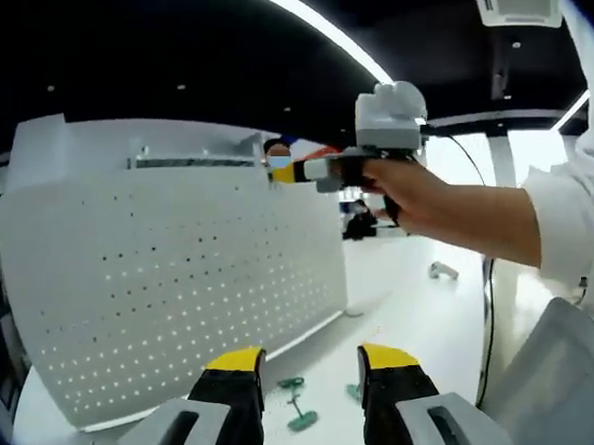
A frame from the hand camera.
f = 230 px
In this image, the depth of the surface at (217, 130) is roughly 297 centimetres.
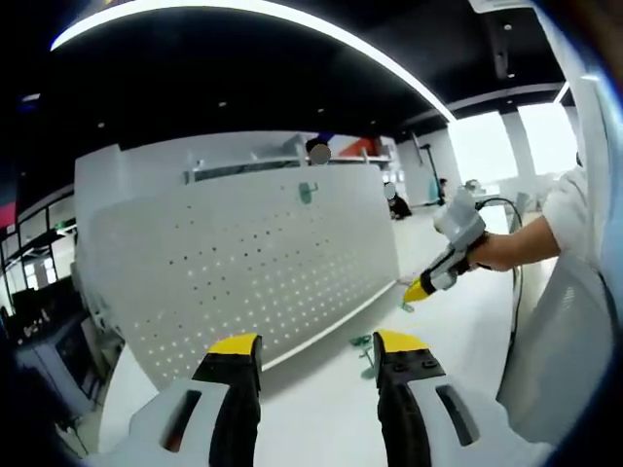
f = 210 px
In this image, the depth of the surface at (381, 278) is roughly 57 centimetres.
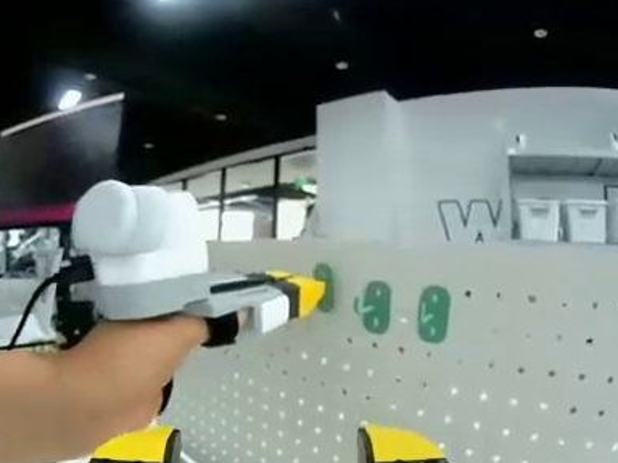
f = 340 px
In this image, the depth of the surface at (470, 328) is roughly 23 centimetres.
